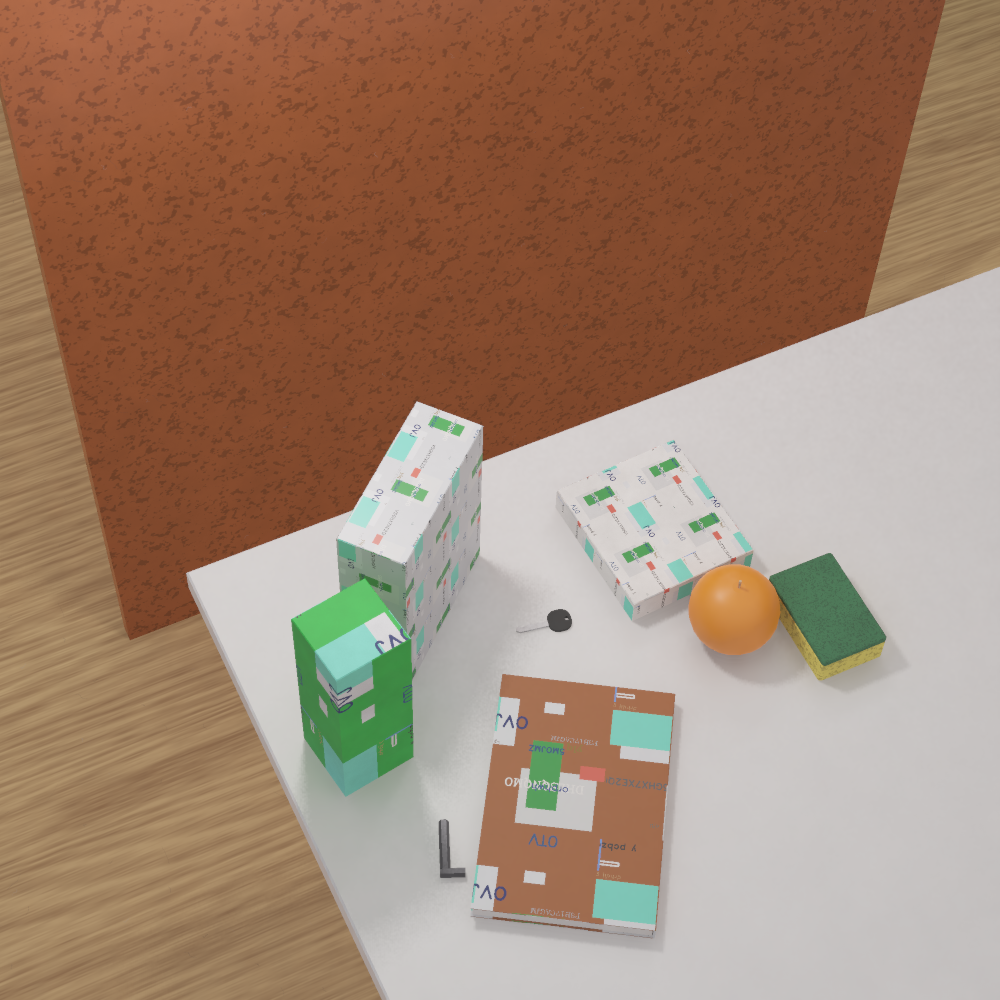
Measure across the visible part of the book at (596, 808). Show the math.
Real span ≈ 15.3 cm
Edges: (486, 795), (664, 816)
Span in pixels = √((664 − 486)² + (816 − 795)²) = 179 px
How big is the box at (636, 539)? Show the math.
Real span ≈ 13.3 cm
Edges: (596, 566), (710, 490)
Span in pixels = √((710 − 596)² + (566 − 490)²) = 137 px
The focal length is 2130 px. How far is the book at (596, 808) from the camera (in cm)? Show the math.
Distance = focal length × real span ÷ span in pixels = 2130 × 15.3 ÷ 179 = 182.1 cm
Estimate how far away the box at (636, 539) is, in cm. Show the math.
Distance = focal length × real span ÷ span in pixels = 2130 × 13.3 ÷ 137 = 206.8 cm
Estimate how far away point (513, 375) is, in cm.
257.8
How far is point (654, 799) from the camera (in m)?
1.824
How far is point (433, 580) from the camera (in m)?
1.845
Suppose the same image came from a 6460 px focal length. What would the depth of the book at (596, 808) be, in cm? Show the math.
Distance = focal length × real span ÷ span in pixels = 6460 × 15.3 ÷ 179 = 552.2 cm
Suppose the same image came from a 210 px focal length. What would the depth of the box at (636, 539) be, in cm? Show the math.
Distance = focal length × real span ÷ span in pixels = 210 × 13.3 ÷ 137 = 20.4 cm
